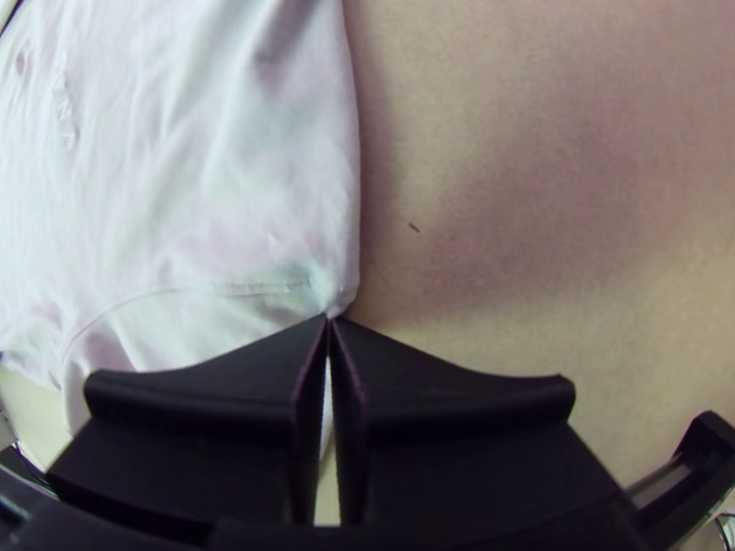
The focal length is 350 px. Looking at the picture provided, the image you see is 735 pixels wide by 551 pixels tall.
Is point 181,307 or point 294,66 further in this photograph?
point 181,307

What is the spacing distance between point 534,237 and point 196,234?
0.11 m

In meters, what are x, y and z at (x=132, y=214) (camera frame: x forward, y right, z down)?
(0.120, -0.096, -0.023)

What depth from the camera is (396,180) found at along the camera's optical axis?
0.10 m

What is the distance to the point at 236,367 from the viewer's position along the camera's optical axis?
5.8 centimetres

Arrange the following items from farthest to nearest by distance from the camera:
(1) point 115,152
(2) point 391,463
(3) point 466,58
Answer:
1. (1) point 115,152
2. (3) point 466,58
3. (2) point 391,463

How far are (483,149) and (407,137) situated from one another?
2.3 cm

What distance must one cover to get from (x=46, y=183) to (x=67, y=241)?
40 mm

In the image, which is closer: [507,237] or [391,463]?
[391,463]

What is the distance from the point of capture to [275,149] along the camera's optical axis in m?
0.10

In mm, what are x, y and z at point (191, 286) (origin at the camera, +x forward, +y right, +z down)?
(115, -63, 5)

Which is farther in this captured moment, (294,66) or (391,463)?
(294,66)

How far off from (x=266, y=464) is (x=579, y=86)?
119mm

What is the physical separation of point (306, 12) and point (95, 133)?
0.11 metres

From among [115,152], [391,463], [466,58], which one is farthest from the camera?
[115,152]

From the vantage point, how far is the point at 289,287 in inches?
4.21

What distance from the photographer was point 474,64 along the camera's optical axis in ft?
0.28

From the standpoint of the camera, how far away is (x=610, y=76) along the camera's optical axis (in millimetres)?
77

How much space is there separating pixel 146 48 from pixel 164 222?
0.246 ft

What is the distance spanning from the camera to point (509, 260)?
101mm

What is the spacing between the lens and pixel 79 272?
0.449 feet

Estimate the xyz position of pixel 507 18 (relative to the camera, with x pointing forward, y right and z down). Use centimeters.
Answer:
(7.9, 4.6, -7.5)

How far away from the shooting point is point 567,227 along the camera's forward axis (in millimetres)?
95
